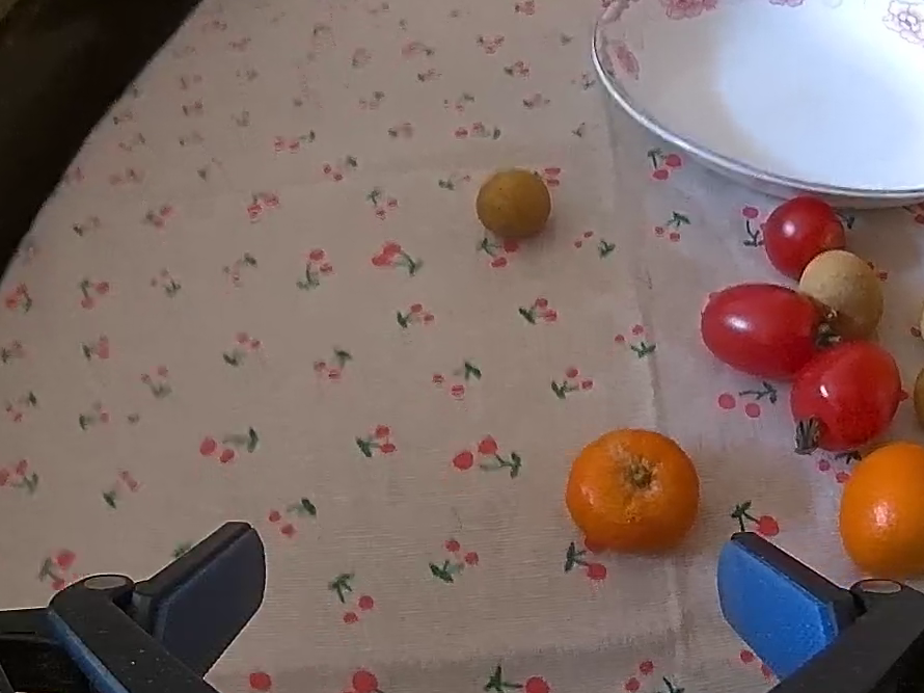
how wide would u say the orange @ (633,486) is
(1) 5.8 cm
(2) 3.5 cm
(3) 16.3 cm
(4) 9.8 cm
(2) 3.5 cm
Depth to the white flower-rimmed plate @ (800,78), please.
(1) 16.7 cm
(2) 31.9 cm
(2) 31.9 cm
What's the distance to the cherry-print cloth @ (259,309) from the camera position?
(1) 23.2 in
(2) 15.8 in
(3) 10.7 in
(3) 10.7 in
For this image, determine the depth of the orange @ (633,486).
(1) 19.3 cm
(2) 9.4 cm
(1) 19.3 cm
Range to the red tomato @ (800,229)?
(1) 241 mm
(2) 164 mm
(1) 241 mm
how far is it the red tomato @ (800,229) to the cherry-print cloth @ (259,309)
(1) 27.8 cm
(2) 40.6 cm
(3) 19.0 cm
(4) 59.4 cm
(3) 19.0 cm
